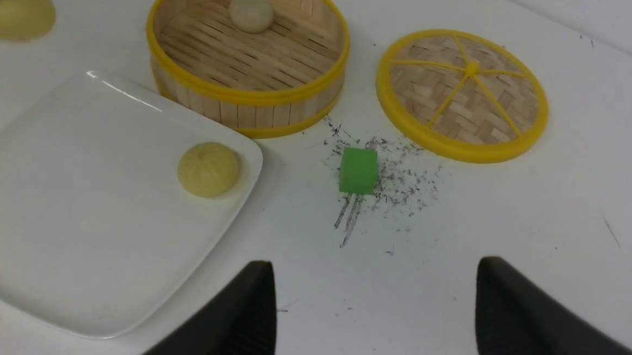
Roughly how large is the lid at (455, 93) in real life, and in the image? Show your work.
Physical size ≈ 21.4 cm
Edge pixels: (381, 61), (542, 132)
Size in the image = sqrt((542 - 381)^2 + (132 - 61)^2) = 176 px
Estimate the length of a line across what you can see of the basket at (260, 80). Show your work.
Physical size ≈ 22.6 cm
Edge pixels: (155, 2), (340, 90)
Size in the image = sqrt((340 - 155)^2 + (90 - 2)^2) = 205 px
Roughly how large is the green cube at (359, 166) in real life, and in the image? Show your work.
Physical size ≈ 4.7 cm
Edge pixels: (356, 194), (361, 149)
Size in the image = sqrt((361 - 356)^2 + (194 - 149)^2) = 45 px
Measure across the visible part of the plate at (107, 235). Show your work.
Physical size ≈ 24.7 cm
Edge pixels: (45, 323), (156, 93)
Size in the image = sqrt((156 - 45)^2 + (323 - 93)^2) = 255 px
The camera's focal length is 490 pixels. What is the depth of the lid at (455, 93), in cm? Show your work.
Depth = focal length * physical size / size in the image = 490 * 21.4 / 176 = 59.6 cm
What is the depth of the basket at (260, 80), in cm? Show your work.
Depth = focal length * physical size / size in the image = 490 * 22.6 / 205 = 54.0 cm
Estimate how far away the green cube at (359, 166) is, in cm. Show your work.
Depth = focal length * physical size / size in the image = 490 * 4.7 / 45 = 51.2 cm
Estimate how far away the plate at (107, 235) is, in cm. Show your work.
Depth = focal length * physical size / size in the image = 490 * 24.7 / 255 = 47.5 cm
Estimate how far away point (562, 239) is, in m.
0.526
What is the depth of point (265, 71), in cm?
57.1
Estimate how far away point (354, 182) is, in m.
0.504
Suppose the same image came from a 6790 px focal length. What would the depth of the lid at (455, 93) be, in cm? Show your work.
Depth = focal length * physical size / size in the image = 6790 * 21.4 / 176 = 825.6 cm
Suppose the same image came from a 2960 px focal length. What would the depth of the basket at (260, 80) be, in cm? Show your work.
Depth = focal length * physical size / size in the image = 2960 * 22.6 / 205 = 326.3 cm
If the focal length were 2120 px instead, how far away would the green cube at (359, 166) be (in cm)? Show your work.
Depth = focal length * physical size / size in the image = 2120 * 4.7 / 45 = 221.4 cm
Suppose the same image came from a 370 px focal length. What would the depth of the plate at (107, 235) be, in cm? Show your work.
Depth = focal length * physical size / size in the image = 370 * 24.7 / 255 = 35.8 cm
